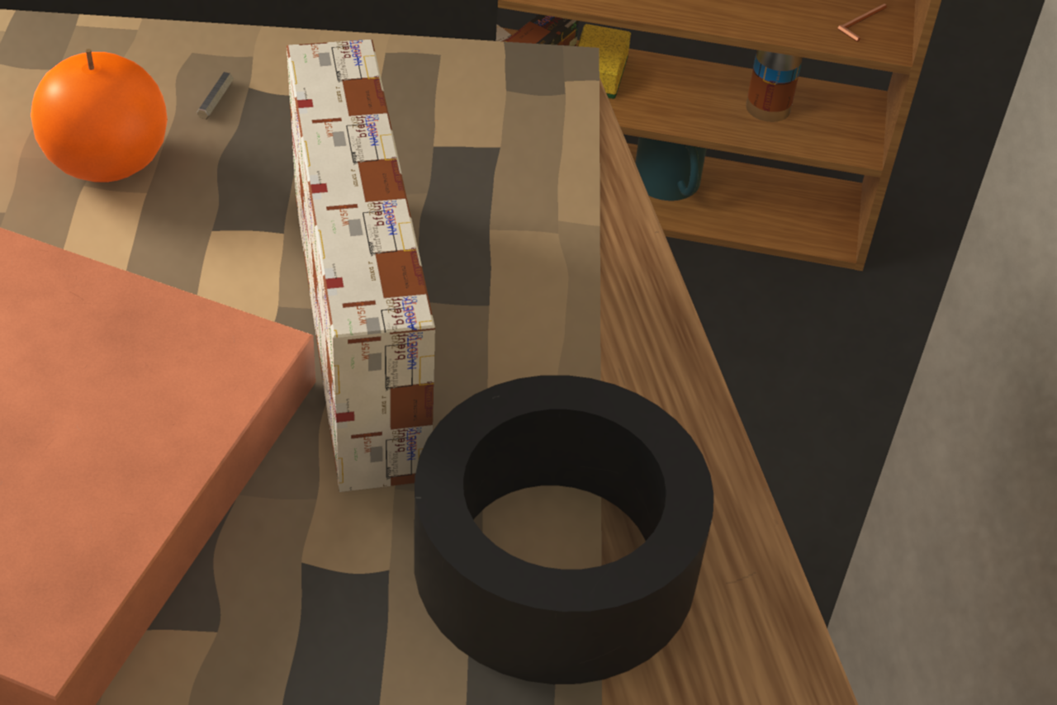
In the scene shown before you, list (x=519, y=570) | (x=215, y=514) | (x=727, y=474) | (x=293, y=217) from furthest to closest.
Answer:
(x=293, y=217) → (x=727, y=474) → (x=215, y=514) → (x=519, y=570)

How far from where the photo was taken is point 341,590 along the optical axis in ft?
2.04

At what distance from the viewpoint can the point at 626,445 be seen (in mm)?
630

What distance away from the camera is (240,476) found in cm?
64.6

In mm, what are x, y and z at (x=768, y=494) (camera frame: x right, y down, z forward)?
(99, 59, 668)

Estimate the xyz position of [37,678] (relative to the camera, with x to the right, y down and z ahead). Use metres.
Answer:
(-0.168, 0.112, 0.554)

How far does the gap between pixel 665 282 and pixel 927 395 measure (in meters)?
0.43

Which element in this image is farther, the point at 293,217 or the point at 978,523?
the point at 978,523

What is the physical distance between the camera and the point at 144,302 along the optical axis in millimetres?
679

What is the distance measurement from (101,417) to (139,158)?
0.17 metres

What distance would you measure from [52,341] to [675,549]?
0.27 m

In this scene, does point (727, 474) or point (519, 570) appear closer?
point (519, 570)

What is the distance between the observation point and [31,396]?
64.0 centimetres

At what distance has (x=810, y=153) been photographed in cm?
186.3

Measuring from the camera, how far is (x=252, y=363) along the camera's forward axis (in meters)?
0.66

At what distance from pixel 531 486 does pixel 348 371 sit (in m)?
0.10

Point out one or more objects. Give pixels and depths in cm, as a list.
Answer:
- box [361, 265]: 61.4 cm

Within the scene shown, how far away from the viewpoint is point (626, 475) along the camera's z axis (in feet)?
2.10
